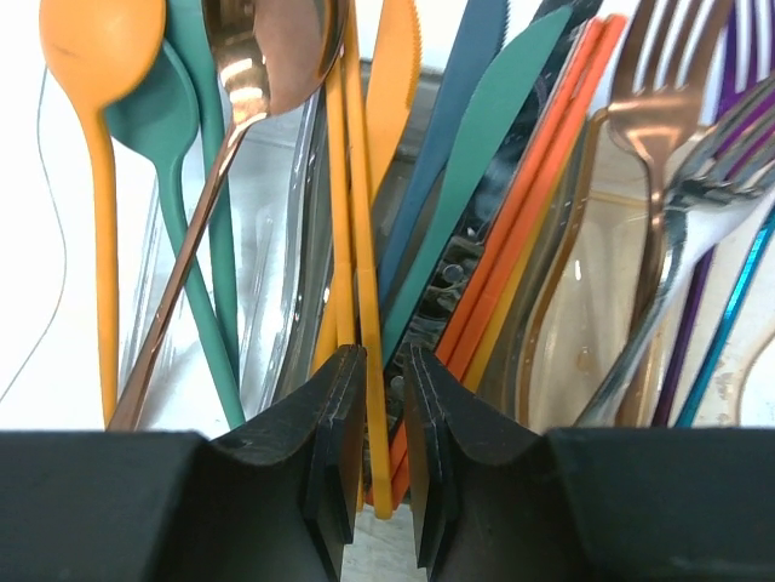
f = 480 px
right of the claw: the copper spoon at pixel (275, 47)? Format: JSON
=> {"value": false}
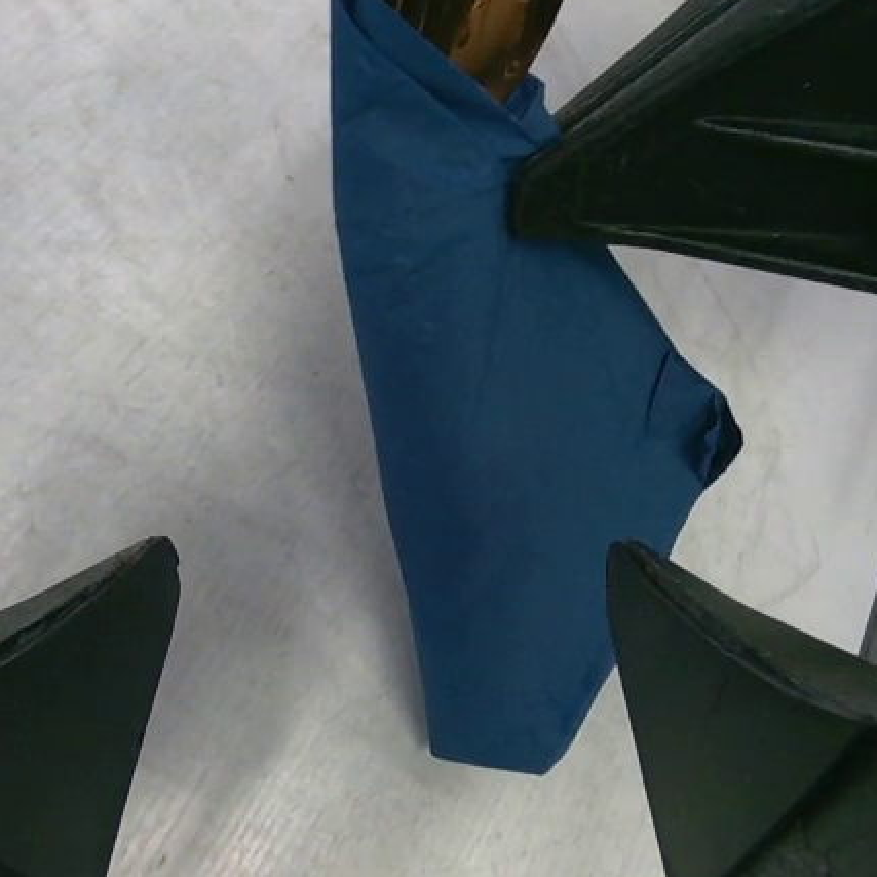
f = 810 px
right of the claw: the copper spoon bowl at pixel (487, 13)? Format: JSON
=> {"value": true}
